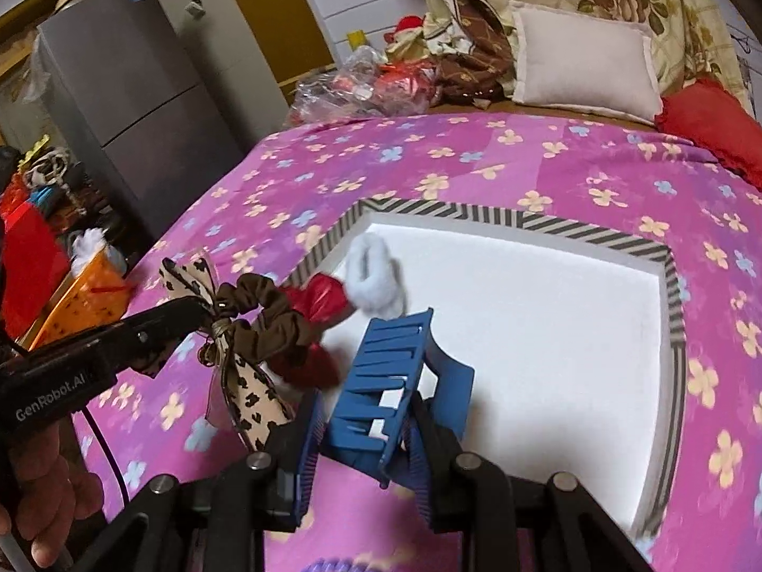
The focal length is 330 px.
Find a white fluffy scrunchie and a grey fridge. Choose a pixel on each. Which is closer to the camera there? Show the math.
White fluffy scrunchie: at (373, 289), depth: about 24.6 cm
Grey fridge: at (126, 97), depth: about 79.3 cm
Comparison: 24.6 < 79.3
Closer: white fluffy scrunchie
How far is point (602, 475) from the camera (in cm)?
13.9
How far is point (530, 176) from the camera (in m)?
0.330
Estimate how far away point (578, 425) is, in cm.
16.5
